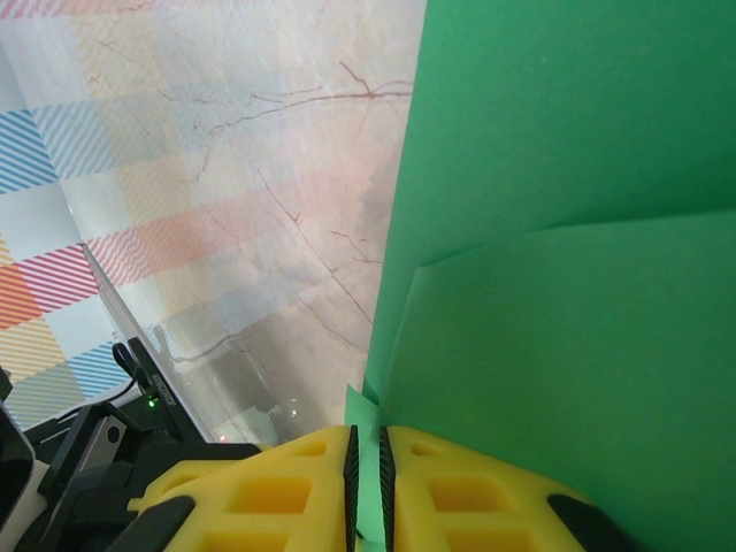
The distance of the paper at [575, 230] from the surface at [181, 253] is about 17.4cm.
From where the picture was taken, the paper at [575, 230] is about 4.8cm away.
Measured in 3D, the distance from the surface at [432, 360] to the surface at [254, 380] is 11.8cm.
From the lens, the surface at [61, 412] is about 68.8cm away.
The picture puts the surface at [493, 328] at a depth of 6.2cm.
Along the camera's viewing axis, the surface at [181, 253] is 19.1cm out.
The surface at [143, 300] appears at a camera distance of 33.2cm.
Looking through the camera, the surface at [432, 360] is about 7.4cm away.
